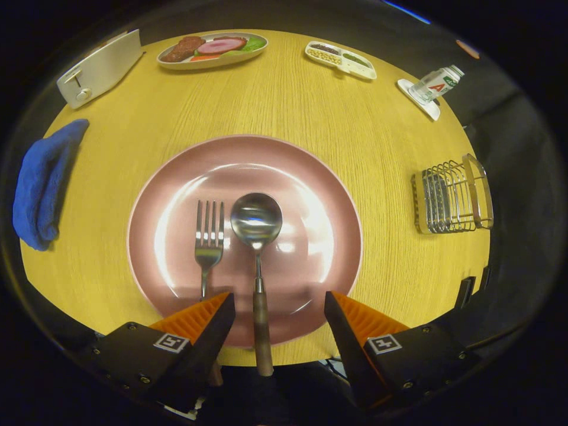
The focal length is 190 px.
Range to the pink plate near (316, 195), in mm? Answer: 175mm
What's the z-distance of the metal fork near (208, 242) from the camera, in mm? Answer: 150mm
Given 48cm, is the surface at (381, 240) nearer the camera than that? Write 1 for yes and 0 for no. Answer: 1
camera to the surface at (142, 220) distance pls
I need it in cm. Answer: 12.9cm
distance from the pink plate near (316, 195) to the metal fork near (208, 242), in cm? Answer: 10.8cm
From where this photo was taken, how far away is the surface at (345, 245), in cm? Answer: 16.9cm
